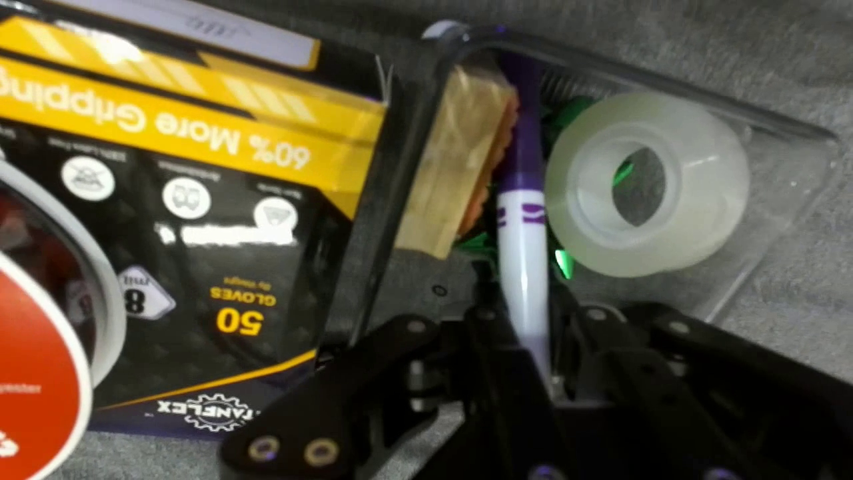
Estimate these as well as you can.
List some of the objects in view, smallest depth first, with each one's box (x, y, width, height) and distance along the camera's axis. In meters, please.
- clear tape roll: [0, 161, 126, 225], 0.117 m
- clear tape roll: [545, 92, 205, 185], 0.131 m
- green plastic object: [458, 97, 176, 182], 0.166 m

